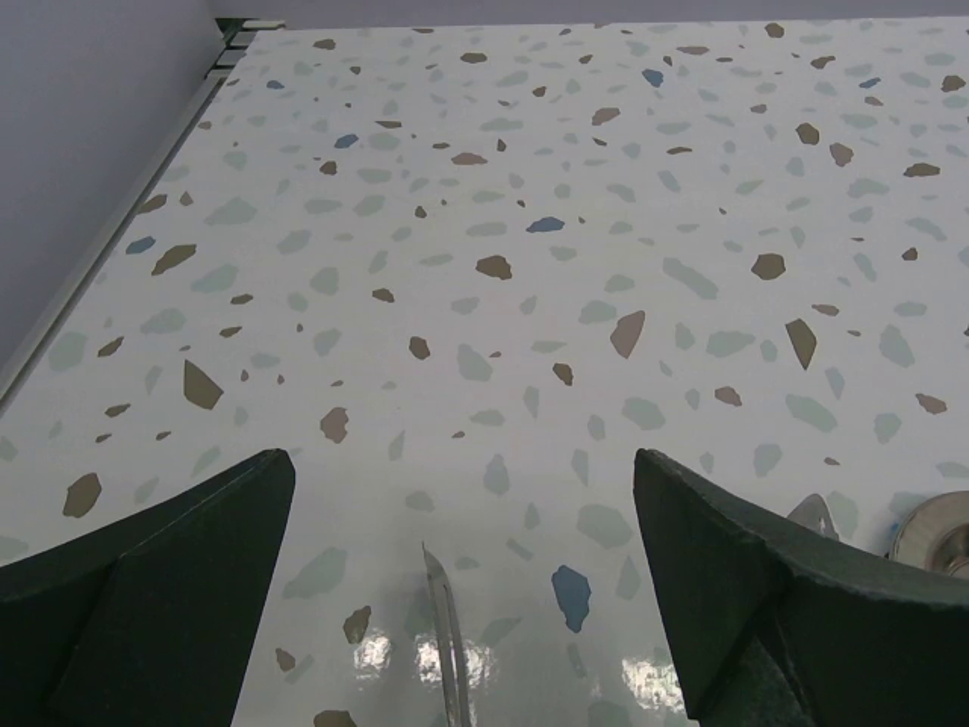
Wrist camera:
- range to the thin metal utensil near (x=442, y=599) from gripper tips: 0.077 metres.
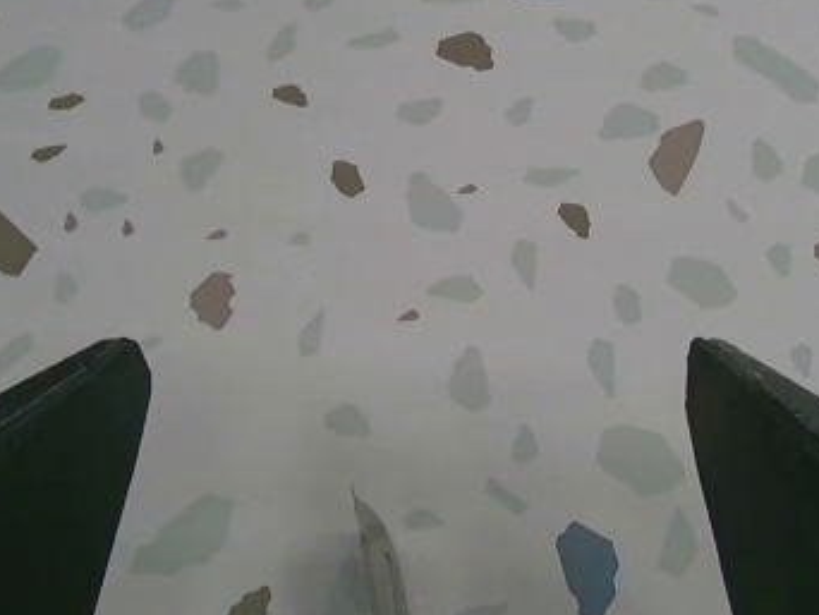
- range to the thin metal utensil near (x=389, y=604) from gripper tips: 0.078 metres.
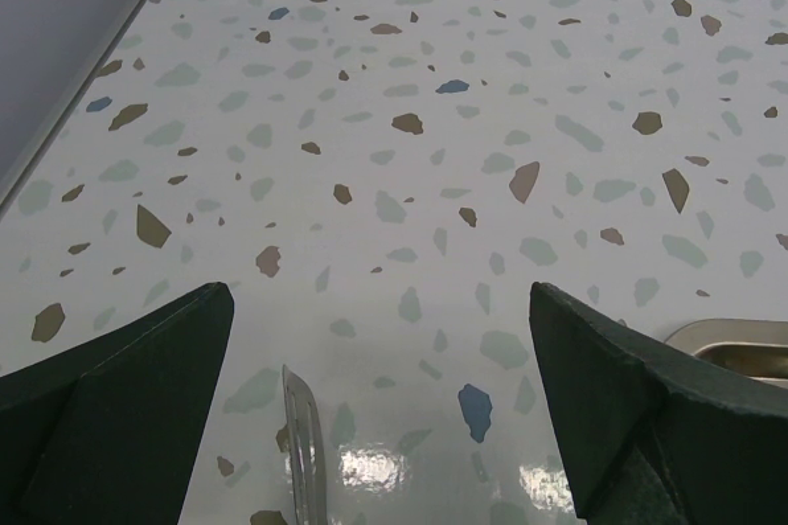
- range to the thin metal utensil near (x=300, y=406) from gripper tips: 0.085 metres.
